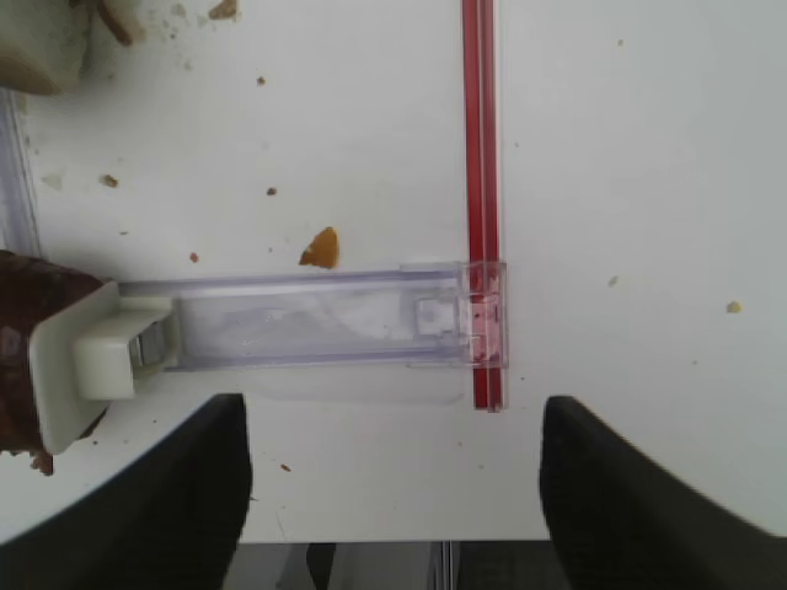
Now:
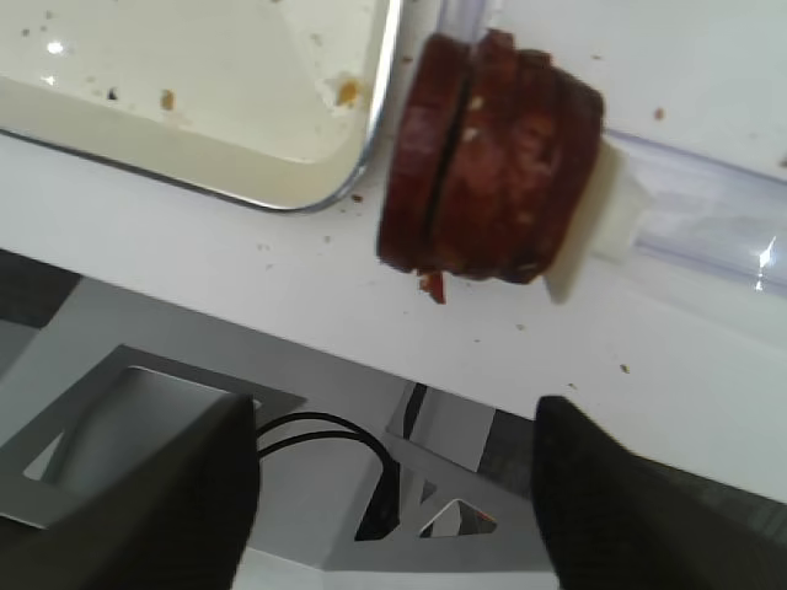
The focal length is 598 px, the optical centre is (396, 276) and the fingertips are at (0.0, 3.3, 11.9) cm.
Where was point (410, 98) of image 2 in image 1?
out of view
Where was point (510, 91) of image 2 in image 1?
out of view
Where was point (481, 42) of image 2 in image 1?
out of view
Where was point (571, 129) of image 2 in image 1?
[29, 313]
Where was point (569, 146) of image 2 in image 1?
[18, 328]
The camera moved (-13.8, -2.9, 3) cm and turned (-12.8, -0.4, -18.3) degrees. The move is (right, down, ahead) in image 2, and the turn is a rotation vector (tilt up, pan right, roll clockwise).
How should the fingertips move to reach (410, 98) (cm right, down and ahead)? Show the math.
In image 1: out of view, so can't triangulate
Depth by eye ≈ 13.1 cm
Right of the camera = (x - centre x) * depth / focal length = (410 - 396) * 13.1 / 598 = 0.3 cm
Down from the camera = (y - centre y) * depth / focal length = (98 - 276) * 13.1 / 598 = -3.9 cm
From the fingertips = (right, down, depth) - fingertips = (0.3, -3.9, 13.1) - (0.0, 3.3, 11.9) = (0.3, -7.2, 1.2) cm
Would closing now pinch that exact spot? no
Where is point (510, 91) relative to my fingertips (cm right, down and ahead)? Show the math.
In image 1: out of view, so can't triangulate
Depth by eye ≈ 13.2 cm
Right of the camera = (x - centre x) * depth / focal length = (510 - 396) * 13.2 / 598 = 2.5 cm
Down from the camera = (y - centre y) * depth / focal length = (91 - 276) * 13.2 / 598 = -4.1 cm
From the fingertips = (right, down, depth) - fingertips = (2.5, -4.1, 13.2) - (0.0, 3.3, 11.9) = (2.5, -7.4, 1.3) cm
Would closing now pinch that exact spot? no
